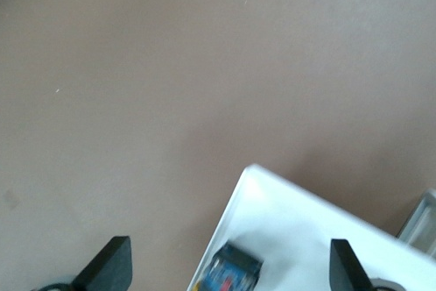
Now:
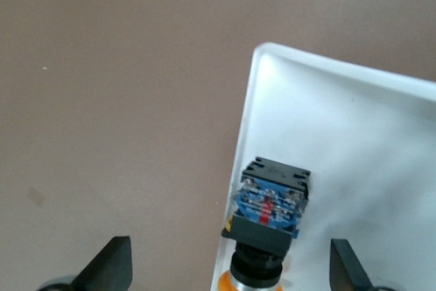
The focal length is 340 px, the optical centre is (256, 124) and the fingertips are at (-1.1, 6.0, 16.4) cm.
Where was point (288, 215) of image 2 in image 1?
out of view
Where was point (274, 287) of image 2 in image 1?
out of view
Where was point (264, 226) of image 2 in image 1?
out of view
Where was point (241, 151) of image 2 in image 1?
[218, 235]
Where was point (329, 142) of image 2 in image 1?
[281, 241]
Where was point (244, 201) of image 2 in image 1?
[212, 275]
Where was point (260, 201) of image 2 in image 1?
[223, 278]
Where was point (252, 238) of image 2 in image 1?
out of view
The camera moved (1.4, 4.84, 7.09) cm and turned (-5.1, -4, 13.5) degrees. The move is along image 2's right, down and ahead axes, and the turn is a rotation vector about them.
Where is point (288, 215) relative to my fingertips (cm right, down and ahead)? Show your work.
Same point in image 1: out of view, so can't triangulate
Depth by eye ≈ 17.3 cm
Right of the camera = (x - centre x) × depth / focal length = (288 - 256) × 17.3 / 340 = 1.6 cm
Down from the camera = (y - centre y) × depth / focal length = (215 - 124) × 17.3 / 340 = 4.6 cm
From the fingertips = (right, down, depth) - fingertips = (1.6, 4.6, 17.3) - (-1.1, 6.0, 16.4) = (2.7, -1.4, 0.9) cm
Is that point where the fingertips would close? maybe
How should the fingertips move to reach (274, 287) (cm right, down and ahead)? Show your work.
Same point in image 1: out of view, so can't triangulate
Depth by eye ≈ 18.6 cm
Right of the camera = (x - centre x) × depth / focal length = (274 - 256) × 18.6 / 340 = 1.0 cm
Down from the camera = (y - centre y) × depth / focal length = (287 - 124) × 18.6 / 340 = 8.9 cm
From the fingertips = (right, down, depth) - fingertips = (1.0, 8.9, 18.6) - (-1.1, 6.0, 16.4) = (2.1, 2.9, 2.2) cm
Is that point where the fingertips would close? no
